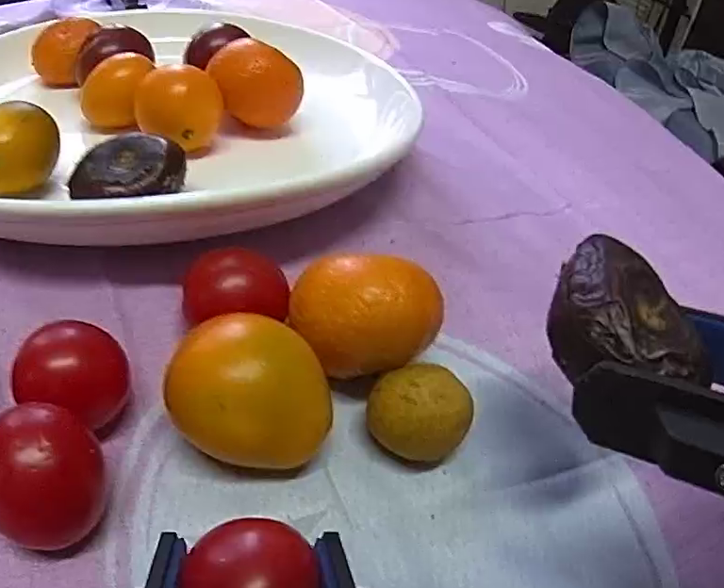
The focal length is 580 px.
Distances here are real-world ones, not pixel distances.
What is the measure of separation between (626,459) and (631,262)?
0.257 ft

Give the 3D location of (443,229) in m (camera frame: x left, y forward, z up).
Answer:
(-0.035, 0.247, 0.028)

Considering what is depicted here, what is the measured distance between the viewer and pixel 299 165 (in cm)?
24.9

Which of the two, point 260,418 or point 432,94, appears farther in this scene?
point 432,94

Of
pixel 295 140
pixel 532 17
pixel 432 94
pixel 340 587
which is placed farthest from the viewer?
pixel 532 17

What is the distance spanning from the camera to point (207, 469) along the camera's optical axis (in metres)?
0.136

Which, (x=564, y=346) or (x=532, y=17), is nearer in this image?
(x=564, y=346)

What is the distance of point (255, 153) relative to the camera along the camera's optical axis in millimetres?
251

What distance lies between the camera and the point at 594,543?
14.8cm

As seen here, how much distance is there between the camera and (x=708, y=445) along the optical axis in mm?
92

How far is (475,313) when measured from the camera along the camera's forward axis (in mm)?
210

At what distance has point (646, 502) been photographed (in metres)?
0.163

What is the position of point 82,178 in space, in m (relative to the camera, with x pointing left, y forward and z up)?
(0.092, 0.179, 0.043)

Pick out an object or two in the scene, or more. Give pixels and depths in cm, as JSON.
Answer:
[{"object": "large yellow-orange fruit", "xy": [249, 391], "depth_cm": 12.5}, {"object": "small tan fruit", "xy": [419, 412], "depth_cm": 14.4}, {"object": "white plate", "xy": [351, 167], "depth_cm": 19.2}, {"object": "orange", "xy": [367, 313], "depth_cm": 15.1}]

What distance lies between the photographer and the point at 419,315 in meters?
0.156

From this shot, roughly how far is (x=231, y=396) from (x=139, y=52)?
218 millimetres

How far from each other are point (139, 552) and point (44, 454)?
34 mm

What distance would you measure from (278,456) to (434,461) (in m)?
0.049
